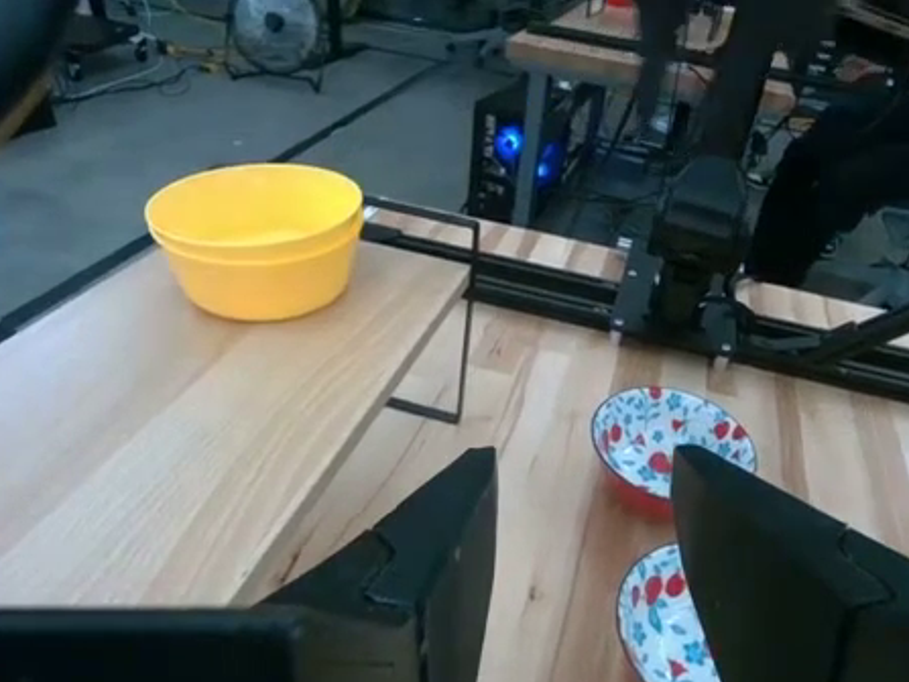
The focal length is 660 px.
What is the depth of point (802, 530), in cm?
7.5
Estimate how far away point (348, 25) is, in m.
4.561
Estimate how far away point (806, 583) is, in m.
0.066
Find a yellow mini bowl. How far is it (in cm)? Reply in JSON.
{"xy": [253, 224], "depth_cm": 40.1}
